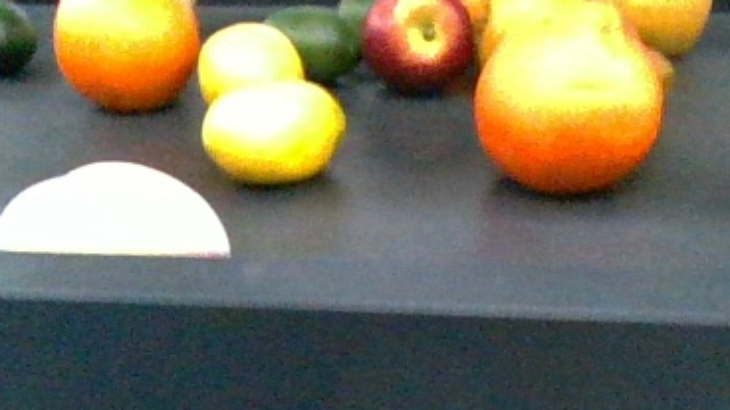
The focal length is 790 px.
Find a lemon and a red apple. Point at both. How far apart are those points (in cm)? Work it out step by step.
Lemon: at (270, 133), depth ~ 41.4 cm
Red apple: at (417, 30), depth ~ 54.6 cm
Offset across the image ~ 12.9 cm
Depth offset = 54.6 - 41.4 = 13.2 cm
Straight-line distance = sqrt(offset across the image**2 + depth offset**2) = sqrt(12.9**2 + 13.2**2) = 18.5 cm
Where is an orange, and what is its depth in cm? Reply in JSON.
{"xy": [125, 38], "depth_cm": 51.5}
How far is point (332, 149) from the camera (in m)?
0.442
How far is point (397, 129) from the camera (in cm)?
50.6
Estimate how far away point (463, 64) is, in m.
0.563
